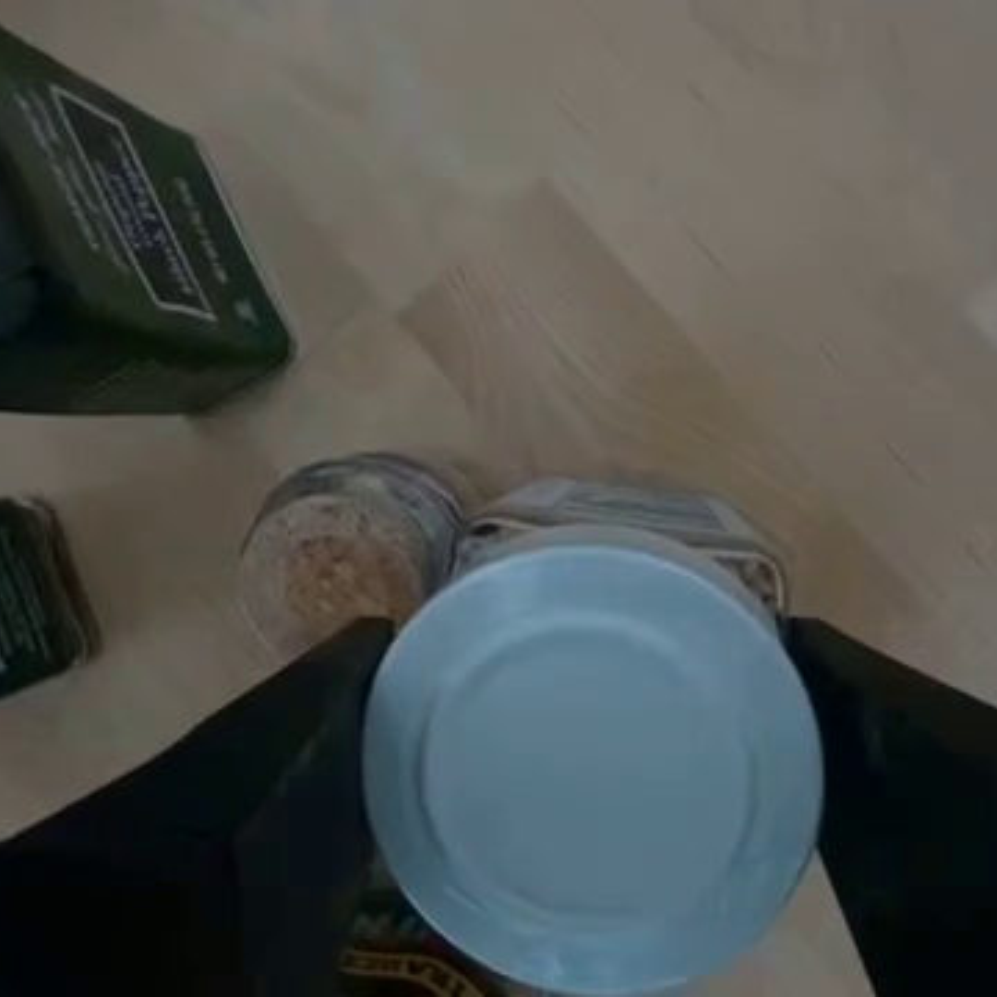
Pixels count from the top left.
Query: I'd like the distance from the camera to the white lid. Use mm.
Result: 86 mm.
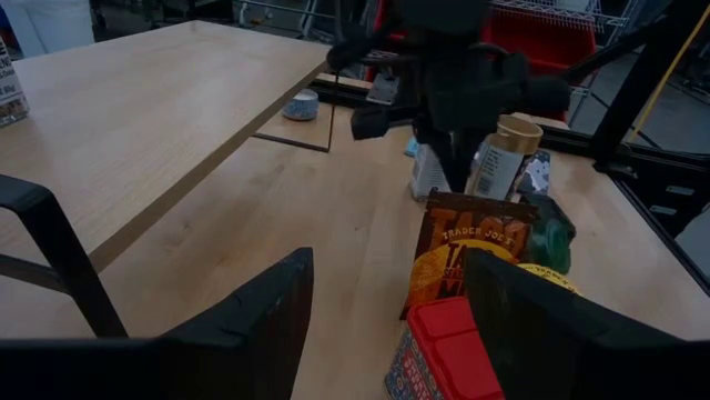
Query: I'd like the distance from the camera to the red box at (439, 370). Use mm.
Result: 189 mm.
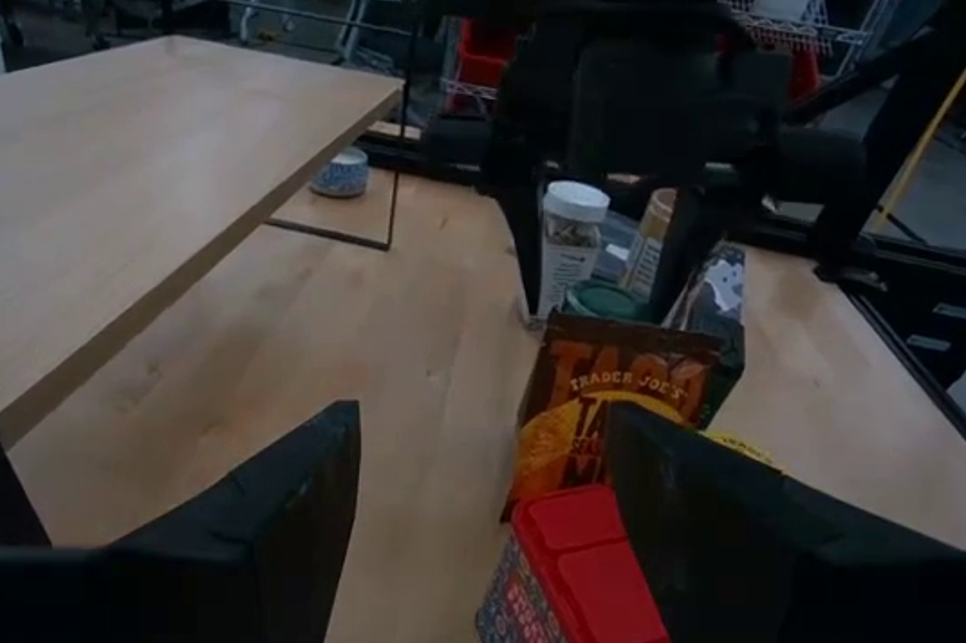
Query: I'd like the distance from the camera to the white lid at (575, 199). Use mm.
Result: 409 mm.
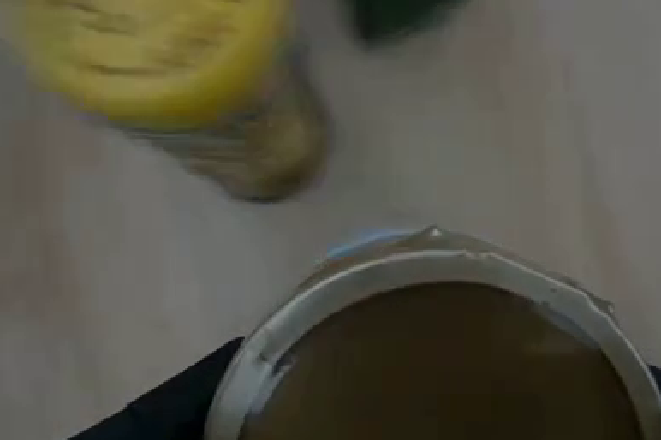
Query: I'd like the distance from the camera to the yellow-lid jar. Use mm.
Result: 93 mm.
